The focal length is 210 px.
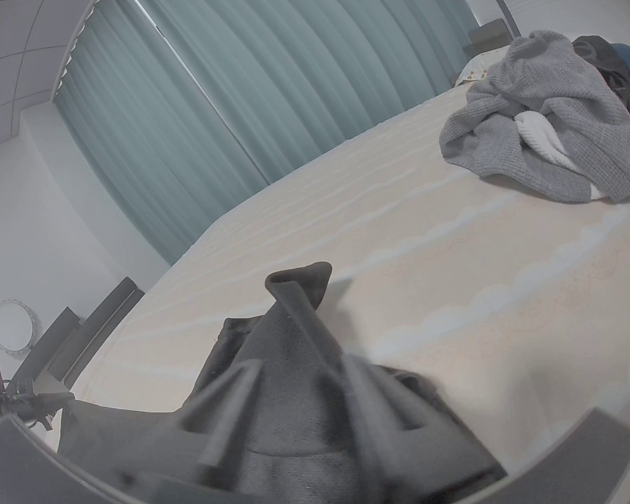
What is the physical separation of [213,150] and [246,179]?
328 mm

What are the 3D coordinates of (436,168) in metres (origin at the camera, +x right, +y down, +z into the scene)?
(0.156, -0.104, 0.240)

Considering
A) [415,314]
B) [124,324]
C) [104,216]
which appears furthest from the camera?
[104,216]

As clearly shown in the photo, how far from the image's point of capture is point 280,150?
1268mm

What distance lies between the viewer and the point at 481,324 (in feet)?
0.296

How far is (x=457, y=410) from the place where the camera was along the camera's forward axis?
0.068m

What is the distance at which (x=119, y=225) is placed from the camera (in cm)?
166.1

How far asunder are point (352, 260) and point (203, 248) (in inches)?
27.54

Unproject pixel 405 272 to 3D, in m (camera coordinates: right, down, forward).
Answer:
(0.066, 0.015, 0.147)

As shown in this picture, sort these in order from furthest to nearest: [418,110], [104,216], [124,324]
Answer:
[104,216] > [418,110] > [124,324]

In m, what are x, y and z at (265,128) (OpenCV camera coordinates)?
(-0.302, -0.787, 1.198)

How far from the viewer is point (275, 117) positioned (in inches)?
45.37

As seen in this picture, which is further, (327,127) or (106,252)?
(106,252)

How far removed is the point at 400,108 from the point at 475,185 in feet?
3.971

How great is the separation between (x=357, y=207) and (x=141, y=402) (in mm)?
371

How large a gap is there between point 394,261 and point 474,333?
81 millimetres

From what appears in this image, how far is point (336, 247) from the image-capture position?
22.5 centimetres

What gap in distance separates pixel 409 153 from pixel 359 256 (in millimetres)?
256

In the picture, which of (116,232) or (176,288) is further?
(116,232)

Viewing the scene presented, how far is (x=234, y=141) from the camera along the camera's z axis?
126.7 cm

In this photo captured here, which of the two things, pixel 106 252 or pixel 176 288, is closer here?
pixel 176 288

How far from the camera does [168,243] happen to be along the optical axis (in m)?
1.923

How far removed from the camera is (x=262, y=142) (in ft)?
4.111
